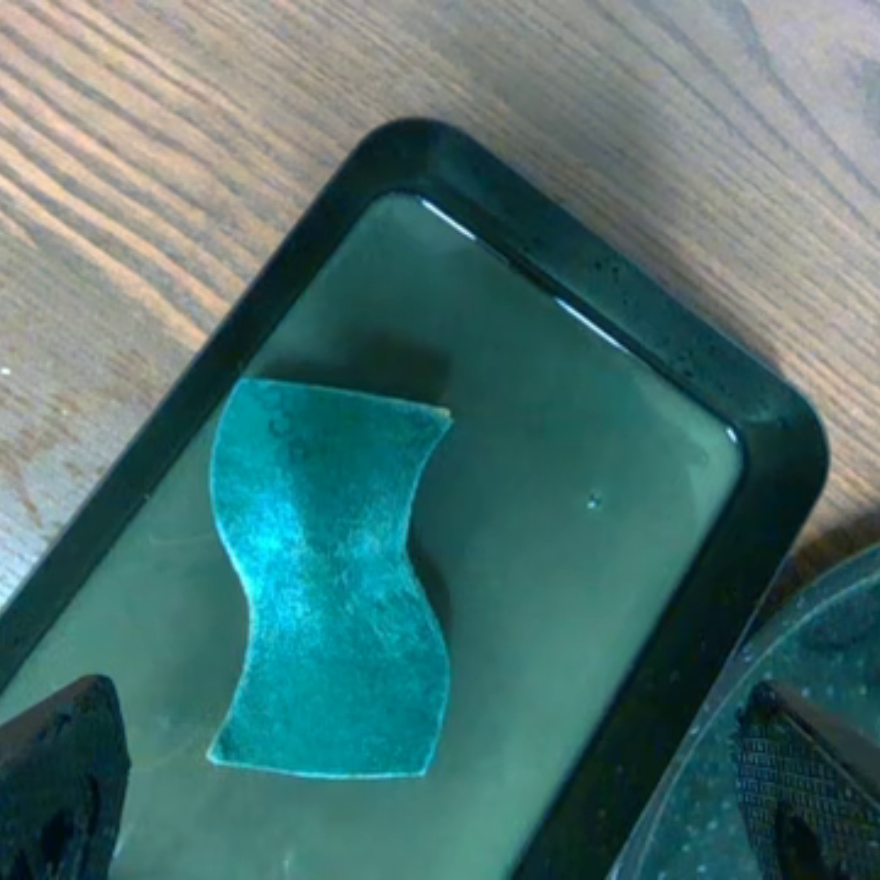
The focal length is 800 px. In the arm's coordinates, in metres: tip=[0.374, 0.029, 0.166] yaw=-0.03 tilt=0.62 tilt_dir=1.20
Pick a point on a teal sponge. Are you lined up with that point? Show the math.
Teal sponge: at (333, 583)
Where the gripper would land if lowered straight down: (316, 613)
Gap right in the image: about 0.005 m
Gap up in the image: about 0.009 m
Image right, in the arm's axes = (cos(yaw), sin(yaw)) = (cos(-0.03), sin(-0.03)) = (1.000, -0.030)
Image up, in the arm's axes = (-sin(yaw), cos(yaw)) = (0.030, 1.000)
Move = gap right * image right + gap up * image up = 0.005 * (1.000, -0.030) + 0.009 * (0.030, 1.000) = (0.005, 0.009) m
Goal = tip + move = (0.374, 0.029) + (0.005, 0.009) = (0.379, 0.038) m
Length of the move = sqrt(0.005^2 + 0.009^2) = 0.010 m
Lined up (within 0.02 m)? 0.010 < 0.02, so yes
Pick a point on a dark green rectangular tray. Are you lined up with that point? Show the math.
Dark green rectangular tray: at (624, 465)
Where the gripper would land if lowered straight down: (316, 613)
Gap right in the image: about 0.113 m
Gap up in the image: about 0.049 m
Image right, in the arm's axes = (cos(yaw), sin(yaw)) = (cos(-0.03), sin(-0.03)) = (1.000, -0.030)
Image up, in the arm's axes = (-sin(yaw), cos(yaw)) = (0.030, 1.000)
Move = gap right * image right + gap up * image up = 0.113 * (1.000, -0.030) + 0.049 * (0.030, 1.000) = (0.114, 0.046) m
Goal = tip + move = (0.374, 0.029) + (0.114, 0.046) = (0.488, 0.075) m
Length of the move = sqrt(0.114^2 + 0.046^2) = 0.123 m
Lined up (within 0.02 m)? 0.123 >= 0.02, so no
